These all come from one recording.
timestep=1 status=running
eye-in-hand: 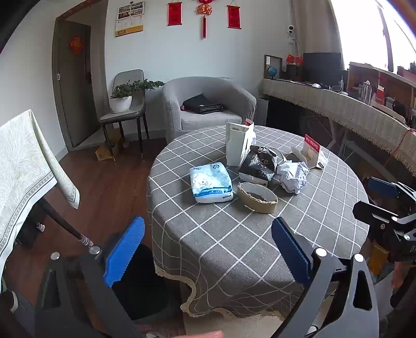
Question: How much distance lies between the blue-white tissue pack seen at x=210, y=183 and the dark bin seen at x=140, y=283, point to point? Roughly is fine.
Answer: ~58 centimetres

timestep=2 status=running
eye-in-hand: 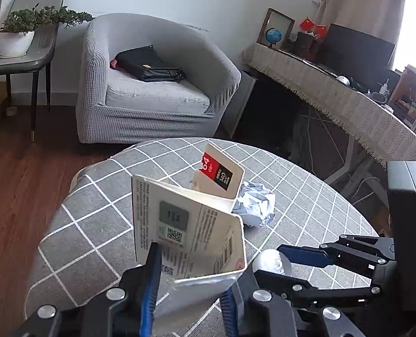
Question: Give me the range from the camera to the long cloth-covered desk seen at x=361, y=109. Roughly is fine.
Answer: ~81 centimetres

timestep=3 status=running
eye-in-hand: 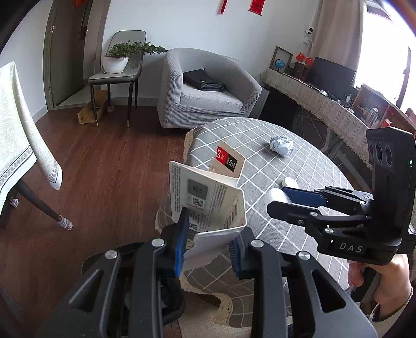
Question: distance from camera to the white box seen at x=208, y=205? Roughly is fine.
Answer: ~11 centimetres

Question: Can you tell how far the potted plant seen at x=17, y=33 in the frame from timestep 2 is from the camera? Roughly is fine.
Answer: ~70 centimetres

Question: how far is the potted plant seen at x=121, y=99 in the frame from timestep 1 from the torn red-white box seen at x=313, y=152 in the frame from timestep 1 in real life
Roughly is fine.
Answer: ~141 centimetres

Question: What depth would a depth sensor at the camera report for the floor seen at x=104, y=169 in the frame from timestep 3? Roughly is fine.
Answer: ~82 centimetres

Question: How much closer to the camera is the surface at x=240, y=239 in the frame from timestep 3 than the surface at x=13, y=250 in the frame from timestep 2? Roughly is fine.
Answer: 45 centimetres

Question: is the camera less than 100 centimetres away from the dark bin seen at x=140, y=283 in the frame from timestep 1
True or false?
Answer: true

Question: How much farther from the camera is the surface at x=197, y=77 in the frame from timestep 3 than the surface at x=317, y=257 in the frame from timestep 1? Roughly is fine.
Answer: 109 centimetres

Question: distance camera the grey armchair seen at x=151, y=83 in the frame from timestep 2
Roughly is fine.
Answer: ~103 centimetres

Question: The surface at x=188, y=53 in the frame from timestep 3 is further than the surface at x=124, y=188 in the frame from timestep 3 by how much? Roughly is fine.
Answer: ~35 centimetres

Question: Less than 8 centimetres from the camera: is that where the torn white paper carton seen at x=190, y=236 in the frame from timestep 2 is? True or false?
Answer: false

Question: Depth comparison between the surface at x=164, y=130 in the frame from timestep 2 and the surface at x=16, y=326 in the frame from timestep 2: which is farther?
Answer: the surface at x=164, y=130 in the frame from timestep 2

